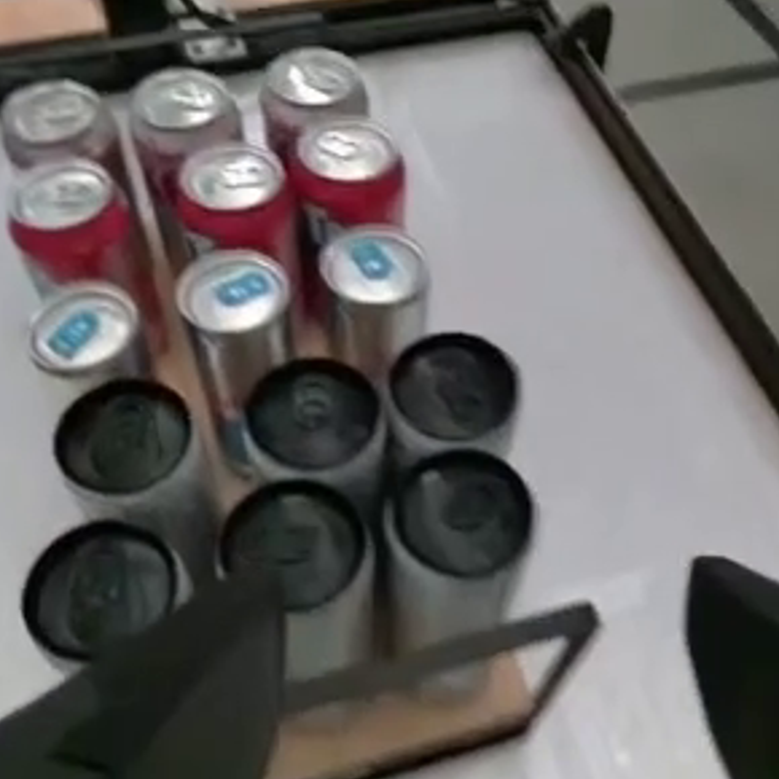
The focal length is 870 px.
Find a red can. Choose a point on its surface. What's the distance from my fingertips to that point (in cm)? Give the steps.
Where the fingertips would meet: pixel (484, 620), depth ≈ 10.9 cm
Red can: pixel (76, 237), depth ≈ 44.7 cm
Forward = object depth - fingertip depth = 44.7 - 10.9 = 33.8 cm
Right of the fingertips ≈ -17.7 cm
Down from the fingertips ≈ -13.9 cm
Total distance = sqrt(forward^2 + right^2 + down^2) = sqrt(33.8^2 + (-17.7)^2 + (-13.9)^2) = 40.6 cm
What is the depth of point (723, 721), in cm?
10.5
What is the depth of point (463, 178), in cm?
70.6
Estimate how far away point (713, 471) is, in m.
0.568
